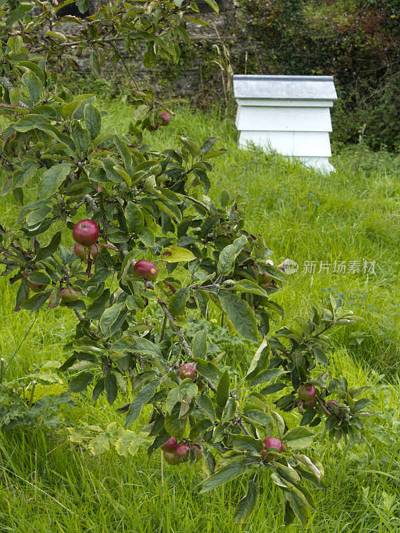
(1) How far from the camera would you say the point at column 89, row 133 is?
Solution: I'd say 1.83 m.
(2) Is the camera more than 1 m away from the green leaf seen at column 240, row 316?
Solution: Yep.
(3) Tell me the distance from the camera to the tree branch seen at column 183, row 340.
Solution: Approximately 1.79 m.
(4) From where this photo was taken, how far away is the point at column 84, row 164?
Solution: It's 1.82 m away.
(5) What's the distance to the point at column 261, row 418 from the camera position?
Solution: Depth: 1.74 m.
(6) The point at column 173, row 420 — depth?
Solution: Roughly 1.71 m.
